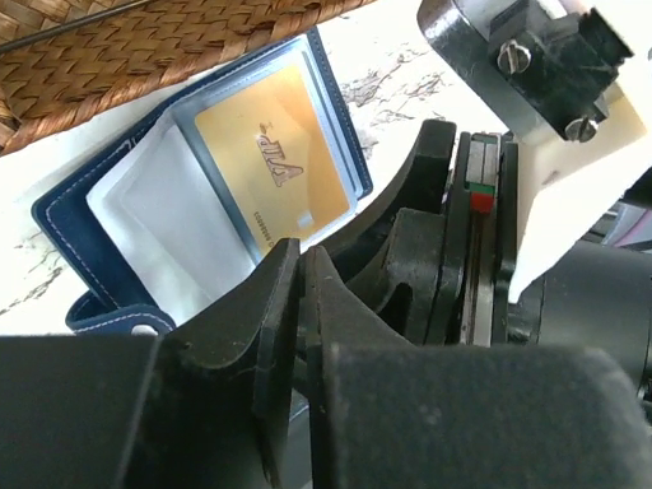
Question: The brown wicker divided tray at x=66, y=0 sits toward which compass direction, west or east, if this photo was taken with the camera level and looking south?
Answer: east

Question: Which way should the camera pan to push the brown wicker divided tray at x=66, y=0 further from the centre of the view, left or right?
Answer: right

